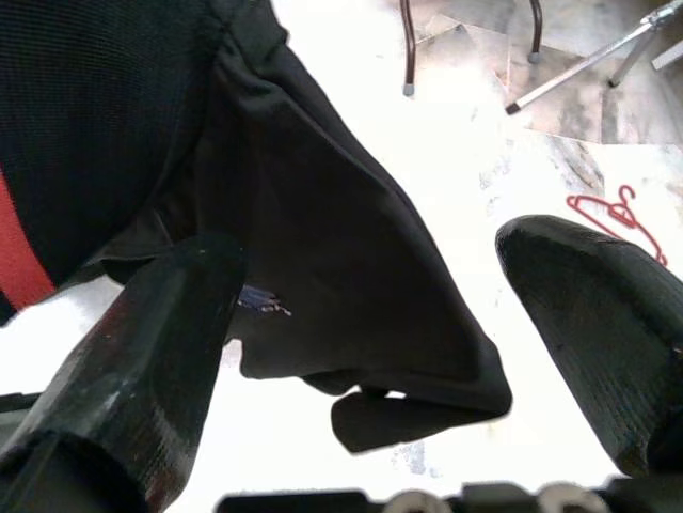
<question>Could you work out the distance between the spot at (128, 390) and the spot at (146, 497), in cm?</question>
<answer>1.9 cm.</answer>
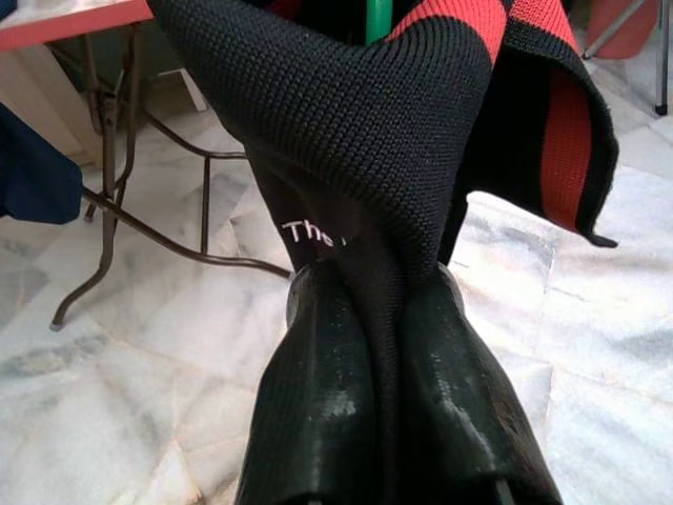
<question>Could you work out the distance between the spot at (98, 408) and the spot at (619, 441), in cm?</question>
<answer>100.1 cm.</answer>
